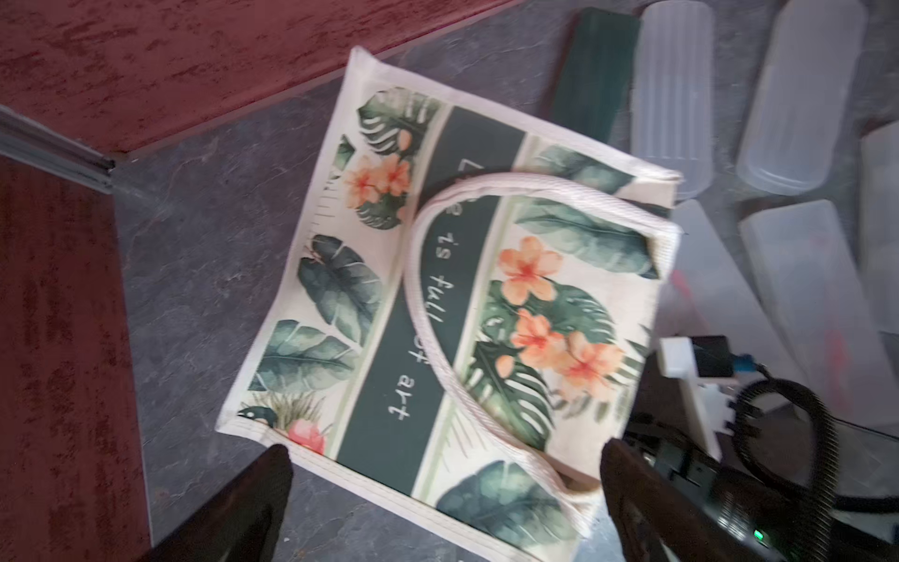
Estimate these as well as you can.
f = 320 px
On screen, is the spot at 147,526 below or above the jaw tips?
below
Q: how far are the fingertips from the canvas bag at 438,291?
approx. 141 mm
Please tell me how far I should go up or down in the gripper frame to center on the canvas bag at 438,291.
down: 24 mm
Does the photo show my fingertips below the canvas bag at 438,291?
yes
